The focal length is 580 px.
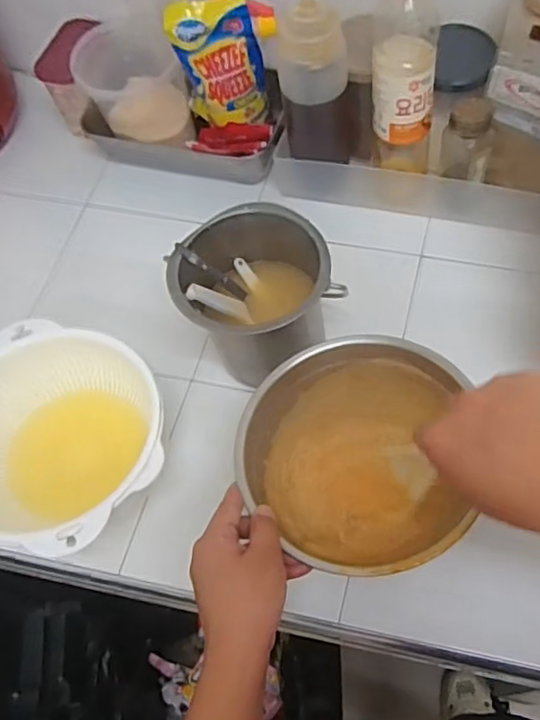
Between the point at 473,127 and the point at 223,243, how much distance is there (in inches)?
10.56

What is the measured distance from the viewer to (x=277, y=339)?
1.730ft

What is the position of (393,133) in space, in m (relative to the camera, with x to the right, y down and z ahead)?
(0.129, -0.219, 0.605)

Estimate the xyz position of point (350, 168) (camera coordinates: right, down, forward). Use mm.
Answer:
(98, -208, 683)

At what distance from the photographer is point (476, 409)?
10.90 inches

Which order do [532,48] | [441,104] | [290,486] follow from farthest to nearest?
[441,104]
[532,48]
[290,486]

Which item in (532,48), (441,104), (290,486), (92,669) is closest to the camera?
(290,486)

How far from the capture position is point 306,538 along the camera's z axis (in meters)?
0.450

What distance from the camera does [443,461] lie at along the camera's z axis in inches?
11.13

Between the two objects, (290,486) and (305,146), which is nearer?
(290,486)

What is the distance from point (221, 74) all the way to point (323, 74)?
130mm

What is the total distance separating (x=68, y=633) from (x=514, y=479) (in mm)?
763

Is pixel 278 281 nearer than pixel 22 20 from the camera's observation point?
Yes

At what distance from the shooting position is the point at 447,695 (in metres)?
1.066

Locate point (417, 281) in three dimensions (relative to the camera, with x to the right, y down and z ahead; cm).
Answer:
(16.2, -7.9, 61.8)

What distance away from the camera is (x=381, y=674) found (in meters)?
1.141

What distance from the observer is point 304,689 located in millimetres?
715

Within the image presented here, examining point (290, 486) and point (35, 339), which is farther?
point (35, 339)

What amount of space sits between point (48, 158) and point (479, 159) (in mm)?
509

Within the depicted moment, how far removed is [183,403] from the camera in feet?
1.941

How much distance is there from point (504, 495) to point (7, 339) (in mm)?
452

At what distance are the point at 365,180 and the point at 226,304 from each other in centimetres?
26.4

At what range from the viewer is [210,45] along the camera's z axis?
25.67 inches
